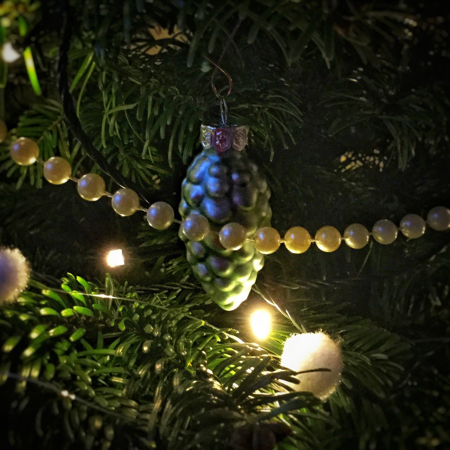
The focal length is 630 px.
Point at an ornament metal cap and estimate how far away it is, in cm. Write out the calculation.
Pixel: (224, 136)
Edge pixels: (200, 136), (248, 137)
Size in the image = sqrt((248 - 200)^2 + (137 - 136)^2) = 48 px
True size ≈ 1.5 cm
Depth = focal length * true size / size in the image = 630 * 1.5 / 48 = 19.7 cm
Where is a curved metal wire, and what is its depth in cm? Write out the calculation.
Pixel: (226, 75)
Edge pixels: (207, 56), (226, 95)
Size in the image = sqrt((226 - 207)^2 + (95 - 56)^2) = 43 px
True size ≈ 1.3 cm
Depth = focal length * true size / size in the image = 630 * 1.3 / 43 = 19.0 cm
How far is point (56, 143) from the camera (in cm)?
18.8
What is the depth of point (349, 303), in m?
0.199
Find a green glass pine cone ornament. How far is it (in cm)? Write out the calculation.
Pixel: (222, 205)
Edge pixels: (222, 124), (227, 309)
Size in the image = sqrt((227 - 222)^2 + (309 - 124)^2) = 185 px
True size ≈ 5.8 cm
Depth = focal length * true size / size in the image = 630 * 5.8 / 185 = 19.8 cm
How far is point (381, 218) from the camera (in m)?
0.191
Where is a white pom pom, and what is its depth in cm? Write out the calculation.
Pixel: (312, 360)
Edge pixels: (297, 334), (330, 394)
Size in the image = sqrt((330 - 297)^2 + (394 - 334)^2) = 68 px
True size ≈ 1.9 cm
Depth = focal length * true size / size in the image = 630 * 1.9 / 68 = 17.6 cm
